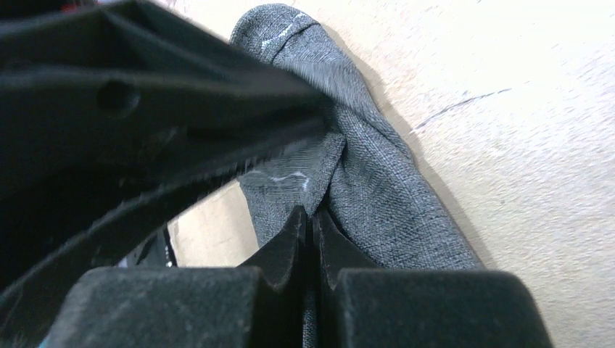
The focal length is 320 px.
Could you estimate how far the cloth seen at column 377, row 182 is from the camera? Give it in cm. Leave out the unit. 11.8
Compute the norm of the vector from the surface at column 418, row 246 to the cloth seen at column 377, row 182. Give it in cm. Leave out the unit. 2.7
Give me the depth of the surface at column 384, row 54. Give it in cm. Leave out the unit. 13.2
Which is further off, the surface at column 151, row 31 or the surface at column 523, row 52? surface at column 151, row 31
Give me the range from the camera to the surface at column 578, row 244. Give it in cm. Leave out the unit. 8.7
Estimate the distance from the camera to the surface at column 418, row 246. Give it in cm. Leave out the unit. 10.9
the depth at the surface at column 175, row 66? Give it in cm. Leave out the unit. 10.6
